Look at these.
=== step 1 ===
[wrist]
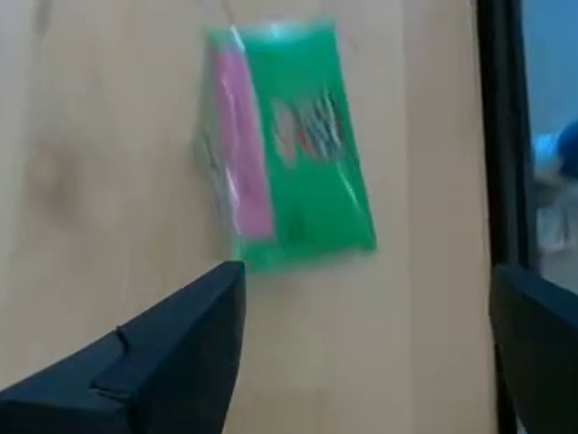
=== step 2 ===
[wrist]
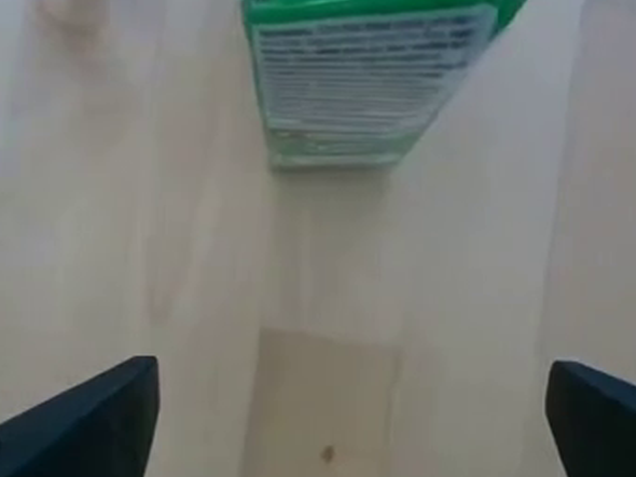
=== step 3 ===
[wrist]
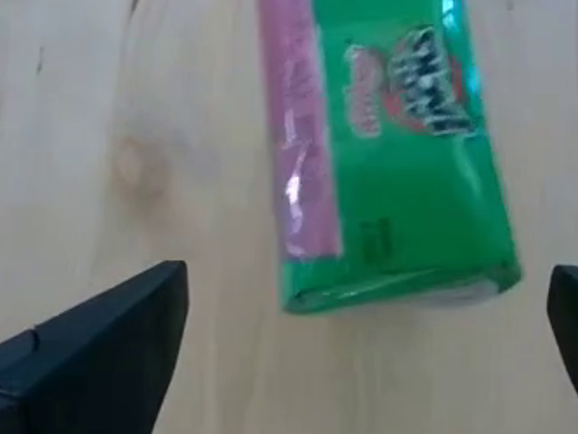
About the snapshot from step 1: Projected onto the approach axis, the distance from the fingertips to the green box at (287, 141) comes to 2.1 in.
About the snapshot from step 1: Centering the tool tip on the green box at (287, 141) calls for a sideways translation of 0.7 in left.
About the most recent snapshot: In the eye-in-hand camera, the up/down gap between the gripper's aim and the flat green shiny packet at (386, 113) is 1.4 in up.
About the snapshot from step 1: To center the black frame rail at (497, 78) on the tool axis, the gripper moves 3.7 in right and 0.2 in up.
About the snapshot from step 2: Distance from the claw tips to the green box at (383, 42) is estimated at 2.3 in.
